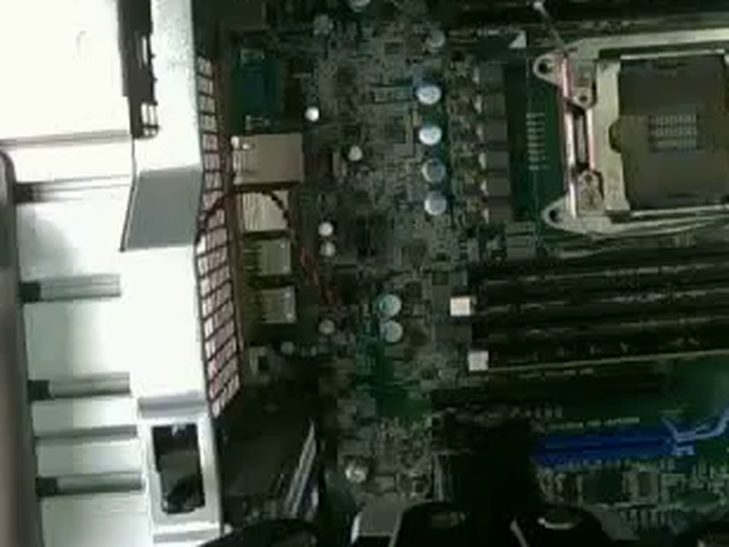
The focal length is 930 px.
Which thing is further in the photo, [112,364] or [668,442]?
[112,364]

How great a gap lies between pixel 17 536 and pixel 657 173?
11.44 inches

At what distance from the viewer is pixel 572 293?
13.66 inches

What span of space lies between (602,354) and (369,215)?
0.331ft

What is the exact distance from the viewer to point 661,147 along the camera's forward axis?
0.339 m

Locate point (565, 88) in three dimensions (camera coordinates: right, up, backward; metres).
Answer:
(0.075, 0.069, -0.339)

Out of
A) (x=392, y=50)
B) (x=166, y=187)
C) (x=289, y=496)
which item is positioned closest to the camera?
(x=166, y=187)

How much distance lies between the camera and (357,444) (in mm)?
364

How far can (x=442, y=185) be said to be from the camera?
1.140 feet

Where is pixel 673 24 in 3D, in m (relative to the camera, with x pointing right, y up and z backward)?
(0.116, 0.093, -0.335)

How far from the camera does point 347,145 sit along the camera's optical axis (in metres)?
0.349

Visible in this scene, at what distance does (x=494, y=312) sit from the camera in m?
0.346

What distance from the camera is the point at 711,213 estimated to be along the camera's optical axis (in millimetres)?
342

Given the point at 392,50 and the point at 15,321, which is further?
the point at 15,321

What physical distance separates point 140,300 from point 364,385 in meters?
0.165

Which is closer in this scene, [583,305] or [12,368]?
[583,305]

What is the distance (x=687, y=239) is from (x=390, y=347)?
120 millimetres

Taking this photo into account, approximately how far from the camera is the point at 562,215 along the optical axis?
0.346m

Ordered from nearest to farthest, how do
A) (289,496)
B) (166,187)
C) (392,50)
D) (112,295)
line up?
(166,187)
(289,496)
(392,50)
(112,295)

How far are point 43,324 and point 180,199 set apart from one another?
0.634ft

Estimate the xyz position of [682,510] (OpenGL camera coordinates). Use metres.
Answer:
(0.123, -0.091, -0.360)

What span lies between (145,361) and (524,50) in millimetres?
197

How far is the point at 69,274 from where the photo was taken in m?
0.379
